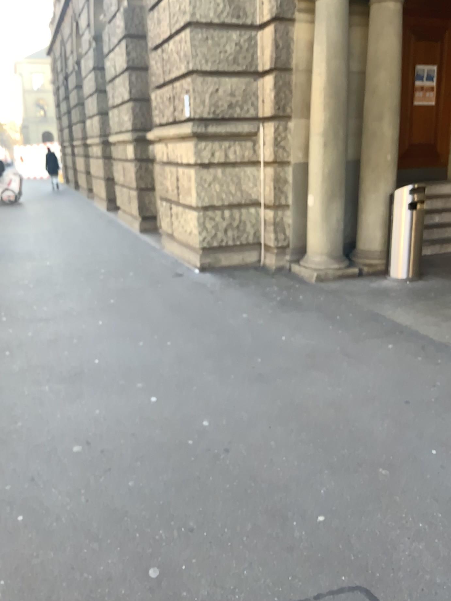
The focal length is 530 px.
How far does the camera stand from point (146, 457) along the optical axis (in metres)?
2.68

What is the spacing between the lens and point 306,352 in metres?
3.98

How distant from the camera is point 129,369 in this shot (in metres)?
3.73

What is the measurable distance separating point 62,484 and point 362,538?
1.35 meters

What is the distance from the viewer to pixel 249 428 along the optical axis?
2958mm

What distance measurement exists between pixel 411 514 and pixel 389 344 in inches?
75.6

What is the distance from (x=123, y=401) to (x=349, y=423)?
4.46 ft

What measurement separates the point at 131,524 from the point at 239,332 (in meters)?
2.31

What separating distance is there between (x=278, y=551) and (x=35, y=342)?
9.34 feet

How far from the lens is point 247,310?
489 centimetres

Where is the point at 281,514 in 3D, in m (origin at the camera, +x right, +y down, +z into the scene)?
(0.24, 0.91, 2.27)

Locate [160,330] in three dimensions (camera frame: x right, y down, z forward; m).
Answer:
(-0.54, 0.25, 4.45)

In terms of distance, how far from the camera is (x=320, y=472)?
255cm

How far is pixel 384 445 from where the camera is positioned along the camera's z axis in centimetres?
276

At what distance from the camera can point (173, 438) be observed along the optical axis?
2.87 m

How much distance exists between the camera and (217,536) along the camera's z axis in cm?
215

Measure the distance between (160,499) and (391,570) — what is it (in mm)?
989

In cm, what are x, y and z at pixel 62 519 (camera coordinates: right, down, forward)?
(-69, 92, 225)
